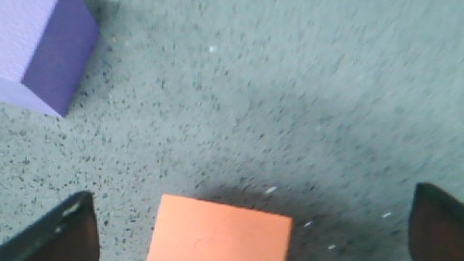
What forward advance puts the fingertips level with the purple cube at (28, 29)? It's 5in.
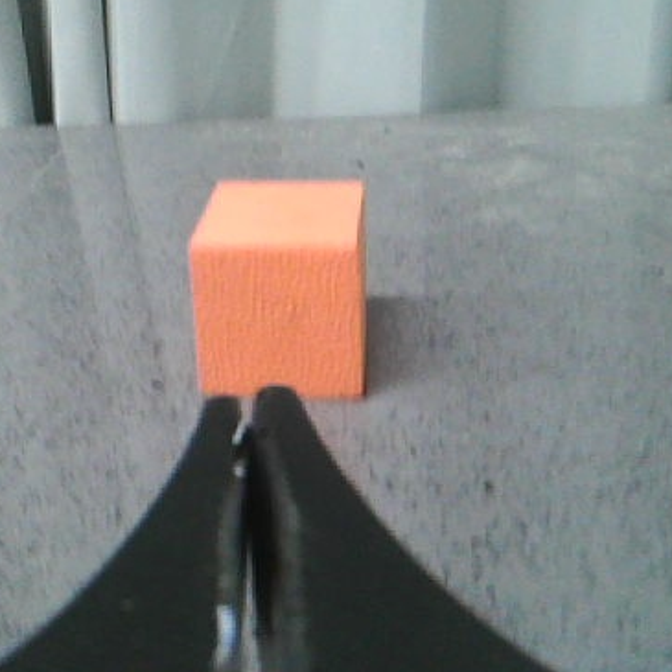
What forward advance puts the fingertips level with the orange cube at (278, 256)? It's 7in.
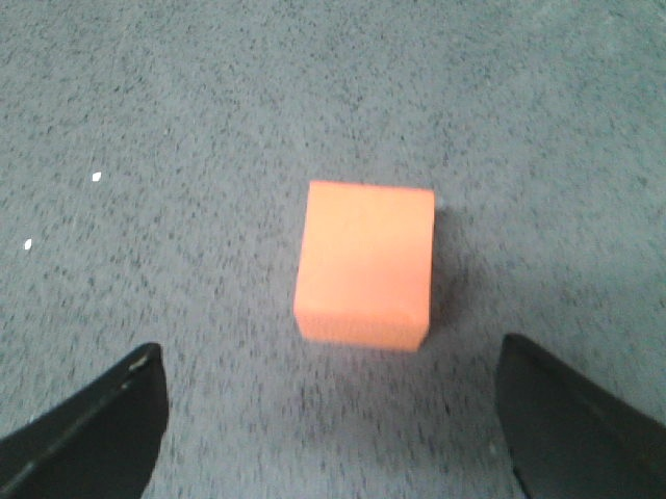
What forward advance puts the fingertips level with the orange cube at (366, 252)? It's 5in.
